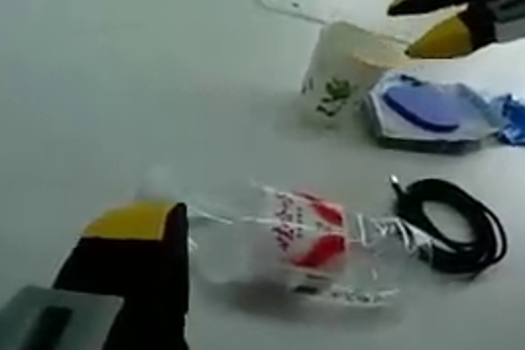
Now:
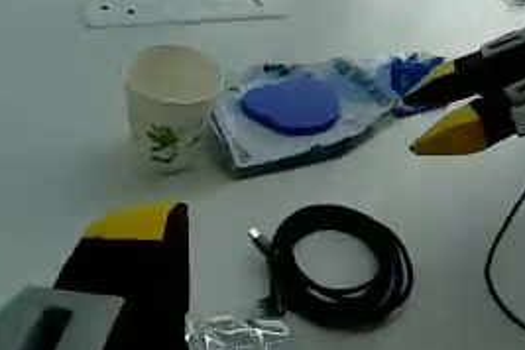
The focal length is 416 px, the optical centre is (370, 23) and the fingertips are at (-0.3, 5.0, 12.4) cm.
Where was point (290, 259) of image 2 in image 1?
[418, 208]
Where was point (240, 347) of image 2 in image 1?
[392, 240]
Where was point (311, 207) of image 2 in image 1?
[434, 180]
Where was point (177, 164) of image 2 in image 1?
[337, 119]
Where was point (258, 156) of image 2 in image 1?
[397, 133]
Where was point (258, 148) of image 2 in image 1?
[397, 129]
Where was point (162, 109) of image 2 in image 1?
[350, 64]
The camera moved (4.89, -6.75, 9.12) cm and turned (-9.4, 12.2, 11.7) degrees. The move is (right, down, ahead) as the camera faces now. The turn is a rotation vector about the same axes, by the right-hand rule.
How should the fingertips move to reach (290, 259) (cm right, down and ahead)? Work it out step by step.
Match in image 1: (418, 208)
Lens distortion: too large to triangulate
Depth ≈ 24.2 cm
Right of the camera ≈ -5.4 cm
Down from the camera ≈ 15.8 cm
Offset = (right, down, depth) - fingertips = (-5.4, 15.8, 24.2) - (-0.3, 5.0, 12.4) = (-5.1, 10.8, 11.8) cm
Between the fingers? no
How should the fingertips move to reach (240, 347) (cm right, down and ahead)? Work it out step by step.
Match in image 1: (392, 240)
Lens distortion: too large to triangulate
Depth ≈ 15.7 cm
Right of the camera ≈ -6.7 cm
Down from the camera ≈ 16.6 cm
Offset = (right, down, depth) - fingertips = (-6.7, 16.6, 15.7) - (-0.3, 5.0, 12.4) = (-6.4, 11.6, 3.3) cm
Between the fingers? no
